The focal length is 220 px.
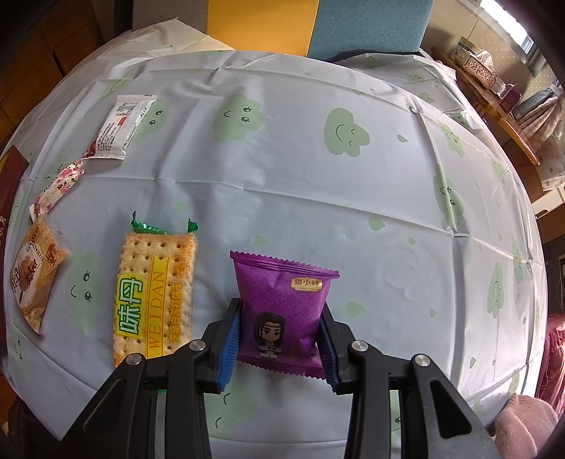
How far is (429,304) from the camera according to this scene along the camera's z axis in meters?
0.132

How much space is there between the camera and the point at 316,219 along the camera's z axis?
143mm

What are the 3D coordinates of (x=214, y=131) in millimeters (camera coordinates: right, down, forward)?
(-53, -96, 157)

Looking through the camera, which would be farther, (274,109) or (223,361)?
(274,109)

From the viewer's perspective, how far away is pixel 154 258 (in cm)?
10.6

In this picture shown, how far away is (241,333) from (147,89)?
0.273 meters

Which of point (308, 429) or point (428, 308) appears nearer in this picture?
point (308, 429)

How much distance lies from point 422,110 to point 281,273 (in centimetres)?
29.8

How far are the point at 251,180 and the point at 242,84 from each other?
0.130 meters

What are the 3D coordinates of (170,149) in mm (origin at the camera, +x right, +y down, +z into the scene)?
(-88, -80, 149)

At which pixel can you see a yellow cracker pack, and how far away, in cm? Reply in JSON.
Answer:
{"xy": [155, 293], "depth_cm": 10.0}

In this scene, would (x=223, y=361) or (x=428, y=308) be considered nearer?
(x=223, y=361)

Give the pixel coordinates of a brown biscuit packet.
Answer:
(33,275)

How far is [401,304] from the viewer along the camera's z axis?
13.0cm

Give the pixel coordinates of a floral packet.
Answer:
(57, 190)

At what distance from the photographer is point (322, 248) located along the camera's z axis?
0.450 ft

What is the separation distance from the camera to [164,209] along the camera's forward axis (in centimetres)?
13.4

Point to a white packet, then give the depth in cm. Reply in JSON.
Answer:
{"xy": [119, 128], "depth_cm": 13.9}

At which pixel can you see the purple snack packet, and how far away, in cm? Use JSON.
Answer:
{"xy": [282, 307], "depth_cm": 9.7}

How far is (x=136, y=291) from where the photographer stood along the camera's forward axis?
9.9 cm

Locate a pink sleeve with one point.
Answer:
[523, 423]

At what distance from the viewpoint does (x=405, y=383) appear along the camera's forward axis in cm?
6.1

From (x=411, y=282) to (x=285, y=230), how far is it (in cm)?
10.0
